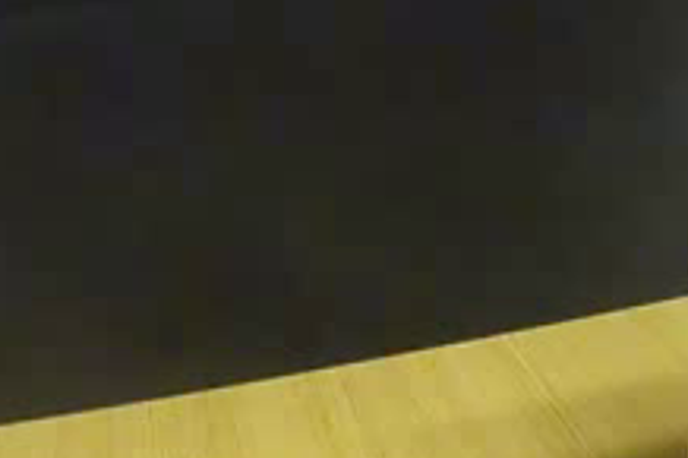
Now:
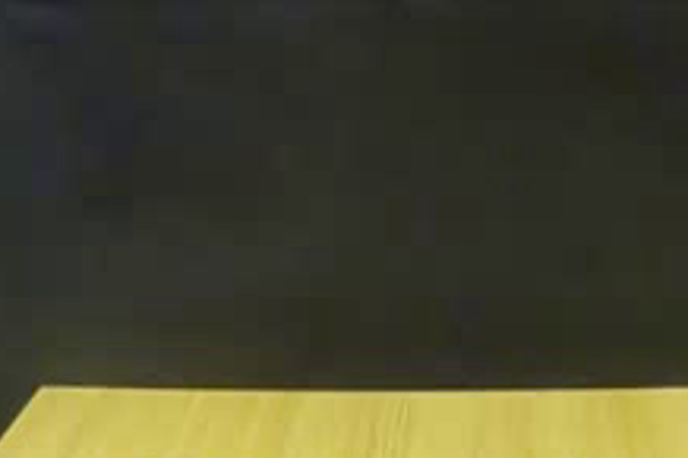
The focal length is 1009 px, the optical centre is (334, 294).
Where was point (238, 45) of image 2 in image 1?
out of view
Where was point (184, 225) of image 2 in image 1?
out of view
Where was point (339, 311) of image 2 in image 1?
out of view
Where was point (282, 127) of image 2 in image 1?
out of view
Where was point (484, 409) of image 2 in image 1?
[53, 434]
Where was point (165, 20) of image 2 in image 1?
out of view
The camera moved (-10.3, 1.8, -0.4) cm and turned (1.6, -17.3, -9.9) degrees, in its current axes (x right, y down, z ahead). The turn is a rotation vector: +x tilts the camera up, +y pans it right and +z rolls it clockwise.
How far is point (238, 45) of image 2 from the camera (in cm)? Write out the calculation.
Match in image 1: out of view, so can't triangulate
Depth by eye: about 54.3 cm
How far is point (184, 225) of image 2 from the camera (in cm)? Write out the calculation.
Match in image 1: out of view, so can't triangulate
Depth by eye: about 60.7 cm
